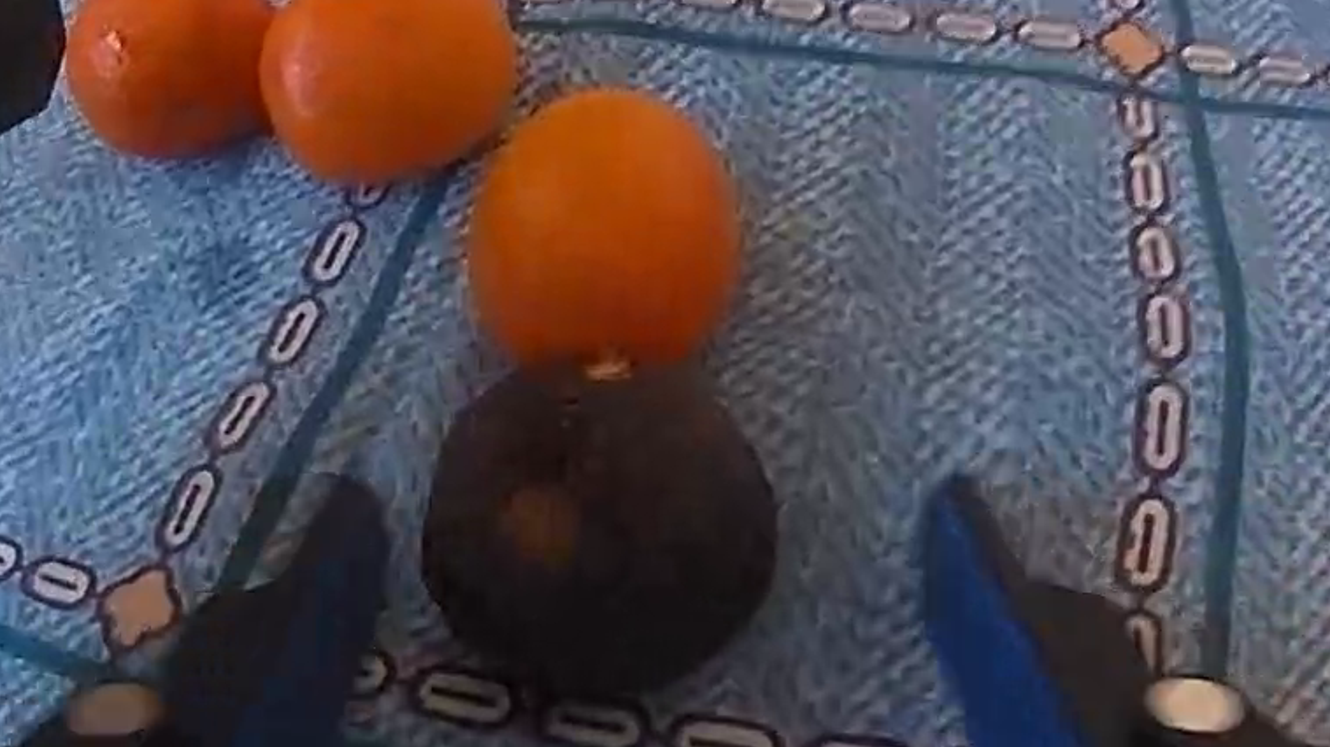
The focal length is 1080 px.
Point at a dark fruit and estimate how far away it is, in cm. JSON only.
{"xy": [602, 514], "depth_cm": 11.0}
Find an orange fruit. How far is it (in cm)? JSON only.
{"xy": [602, 221], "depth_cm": 13.1}
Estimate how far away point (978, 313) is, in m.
0.147
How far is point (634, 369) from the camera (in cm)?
12.0
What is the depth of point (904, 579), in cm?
12.5
